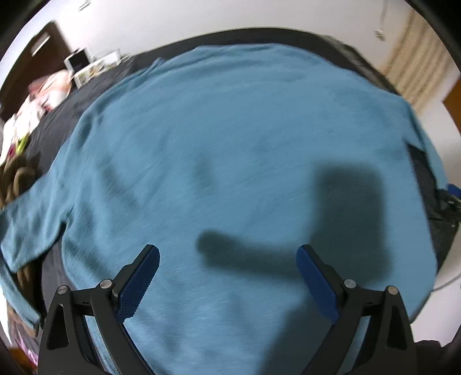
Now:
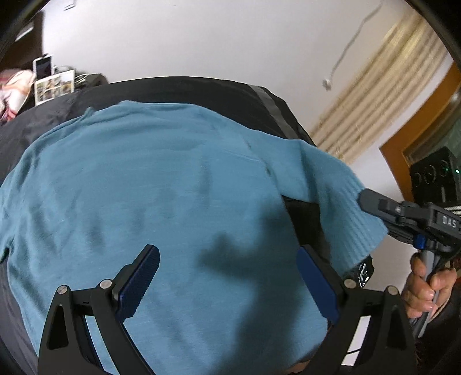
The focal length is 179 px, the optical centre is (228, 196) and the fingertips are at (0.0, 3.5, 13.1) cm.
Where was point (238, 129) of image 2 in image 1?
[333, 64]
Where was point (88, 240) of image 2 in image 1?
[191, 182]
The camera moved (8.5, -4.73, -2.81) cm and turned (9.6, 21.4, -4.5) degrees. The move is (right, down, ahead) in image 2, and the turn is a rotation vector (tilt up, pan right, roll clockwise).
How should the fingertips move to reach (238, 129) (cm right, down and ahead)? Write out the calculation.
In image 1: (333, 64)
Lens distortion: too large to triangulate
Depth by eye ~ 31.9 cm
Right of the camera ~ 1.8 cm
Down from the camera ~ -12.7 cm
Offset = (right, down, depth) - fingertips = (1.8, -12.7, 31.9) - (0.0, 3.5, 13.1) = (1.8, -16.2, 18.8) cm
If I closed now, would that point be between the fingertips? no
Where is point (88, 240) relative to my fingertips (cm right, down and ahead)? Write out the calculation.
In image 1: (191, 182)
Lens distortion: too large to triangulate
Depth by eye ~ 16.8 cm
Right of the camera ~ -17.5 cm
Down from the camera ~ 5.4 cm
Offset = (right, down, depth) - fingertips = (-17.5, 5.4, 16.8) - (0.0, 3.5, 13.1) = (-17.5, 1.9, 3.7) cm
If I closed now, would that point be between the fingertips? no
